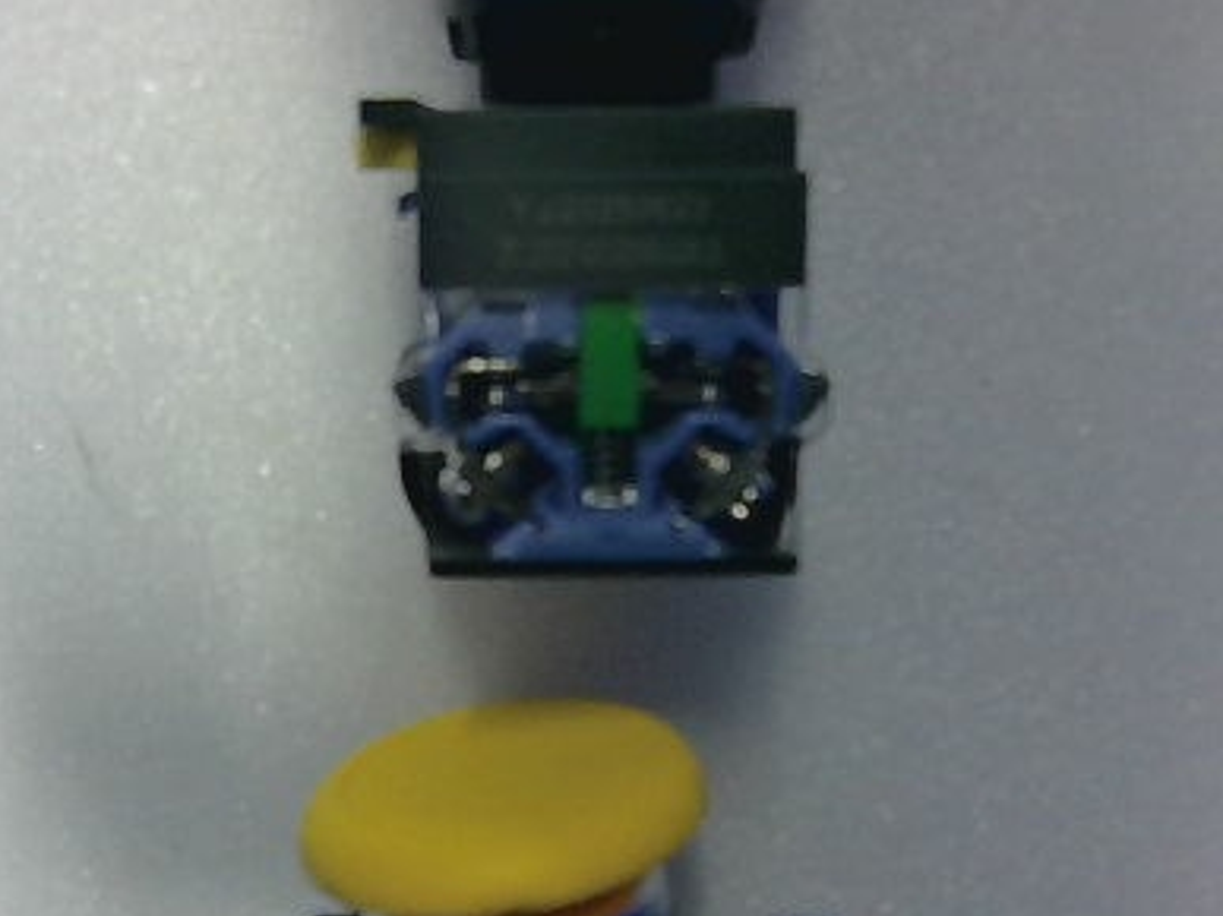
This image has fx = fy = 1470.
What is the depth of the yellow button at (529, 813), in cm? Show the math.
Physical size ≈ 3.9 cm
Edge pixels: (300, 833), (706, 799)
Size in the image = √((706 - 300)² + (833 - 799)²) = 407 px
Depth = focal length × physical size / size in the image = 1470 × 3.9 / 407 = 14.1 cm
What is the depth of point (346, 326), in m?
0.154
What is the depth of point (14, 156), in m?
0.151
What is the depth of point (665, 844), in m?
0.134
